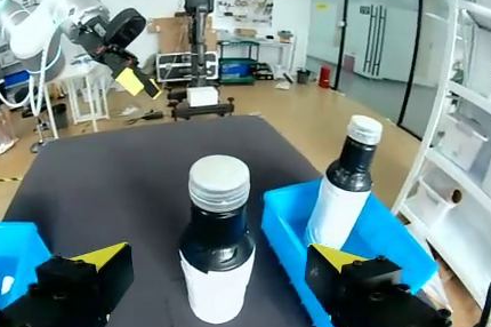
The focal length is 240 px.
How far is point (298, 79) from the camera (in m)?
4.124
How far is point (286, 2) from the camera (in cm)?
384.7
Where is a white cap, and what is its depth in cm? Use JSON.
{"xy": [218, 186], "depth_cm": 14.5}
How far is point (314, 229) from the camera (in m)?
0.311
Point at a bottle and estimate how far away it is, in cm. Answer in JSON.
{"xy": [346, 188], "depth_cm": 25.0}
